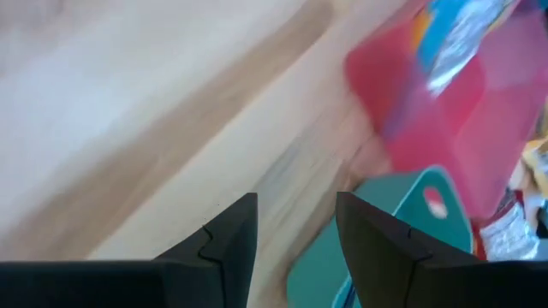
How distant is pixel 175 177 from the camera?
0.548 feet

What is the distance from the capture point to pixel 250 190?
193 millimetres

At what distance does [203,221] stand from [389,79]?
0.171 m

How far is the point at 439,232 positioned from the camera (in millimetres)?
244

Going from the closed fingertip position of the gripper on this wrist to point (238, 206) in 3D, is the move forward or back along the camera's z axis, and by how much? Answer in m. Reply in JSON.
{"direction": "back", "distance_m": 0.020}

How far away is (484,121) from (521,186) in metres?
0.191

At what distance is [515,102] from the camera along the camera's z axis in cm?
33.8

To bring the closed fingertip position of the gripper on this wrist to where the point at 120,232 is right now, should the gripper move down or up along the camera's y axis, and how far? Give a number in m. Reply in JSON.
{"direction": "down", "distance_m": 0.022}

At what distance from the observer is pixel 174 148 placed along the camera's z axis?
0.547 ft

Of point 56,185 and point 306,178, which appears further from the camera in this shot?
point 306,178

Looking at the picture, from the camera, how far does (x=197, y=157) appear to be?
17.4 cm

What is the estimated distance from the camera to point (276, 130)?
205 millimetres

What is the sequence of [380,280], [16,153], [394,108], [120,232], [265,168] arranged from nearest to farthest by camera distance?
[380,280] → [16,153] → [120,232] → [265,168] → [394,108]

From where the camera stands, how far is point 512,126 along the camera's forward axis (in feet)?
1.011

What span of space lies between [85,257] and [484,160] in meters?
0.359

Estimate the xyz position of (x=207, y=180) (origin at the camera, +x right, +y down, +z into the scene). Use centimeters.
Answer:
(-4.3, 1.5, 17.7)

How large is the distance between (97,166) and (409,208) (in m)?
0.247

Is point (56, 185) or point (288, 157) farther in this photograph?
point (288, 157)

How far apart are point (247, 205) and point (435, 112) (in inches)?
6.94

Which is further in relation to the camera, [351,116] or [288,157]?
[351,116]

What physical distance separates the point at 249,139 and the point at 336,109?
0.088 meters

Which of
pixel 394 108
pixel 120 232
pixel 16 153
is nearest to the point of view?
pixel 16 153

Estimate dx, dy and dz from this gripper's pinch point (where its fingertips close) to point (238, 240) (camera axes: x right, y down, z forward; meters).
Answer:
(-0.020, 0.002, -0.040)

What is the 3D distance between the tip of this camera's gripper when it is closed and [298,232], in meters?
0.111

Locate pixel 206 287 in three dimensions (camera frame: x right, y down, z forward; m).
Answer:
(-0.012, 0.023, 0.048)

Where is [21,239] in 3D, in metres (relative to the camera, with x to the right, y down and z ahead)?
(-0.120, 0.039, 0.130)

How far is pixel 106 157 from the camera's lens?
0.486 ft
